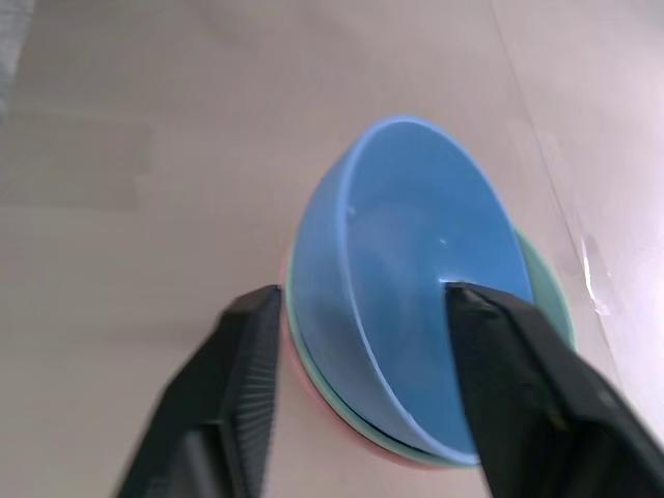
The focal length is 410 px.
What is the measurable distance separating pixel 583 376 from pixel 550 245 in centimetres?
30.9

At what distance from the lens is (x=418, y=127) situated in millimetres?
161

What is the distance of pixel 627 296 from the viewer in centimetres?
34.1

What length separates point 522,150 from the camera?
0.368 meters

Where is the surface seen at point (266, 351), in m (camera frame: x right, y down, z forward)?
(-0.011, 0.019, 0.078)

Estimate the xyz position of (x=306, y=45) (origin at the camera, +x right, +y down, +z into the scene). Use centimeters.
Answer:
(-1.5, -15.5, 31.0)

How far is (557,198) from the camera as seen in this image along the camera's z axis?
1.184ft

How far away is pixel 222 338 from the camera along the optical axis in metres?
0.073

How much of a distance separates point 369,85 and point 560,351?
0.291 m

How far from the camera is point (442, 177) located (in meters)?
0.177

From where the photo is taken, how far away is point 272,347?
0.083 meters

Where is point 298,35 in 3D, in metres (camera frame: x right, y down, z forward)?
(-0.021, -0.162, 0.310)

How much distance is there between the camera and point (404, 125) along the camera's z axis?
156 millimetres

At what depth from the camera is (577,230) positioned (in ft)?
1.156

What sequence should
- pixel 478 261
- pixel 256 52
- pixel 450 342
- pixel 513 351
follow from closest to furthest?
pixel 513 351
pixel 450 342
pixel 478 261
pixel 256 52

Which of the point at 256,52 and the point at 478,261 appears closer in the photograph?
the point at 478,261

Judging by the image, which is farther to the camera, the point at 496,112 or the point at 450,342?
the point at 496,112

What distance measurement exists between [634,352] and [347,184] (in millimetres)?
323

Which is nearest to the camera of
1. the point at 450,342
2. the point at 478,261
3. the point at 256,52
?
the point at 450,342

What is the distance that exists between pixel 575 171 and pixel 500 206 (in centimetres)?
26.4

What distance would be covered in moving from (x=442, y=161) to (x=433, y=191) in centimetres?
1.3

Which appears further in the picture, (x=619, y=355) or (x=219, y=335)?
(x=619, y=355)

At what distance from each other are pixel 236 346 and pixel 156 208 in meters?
0.171
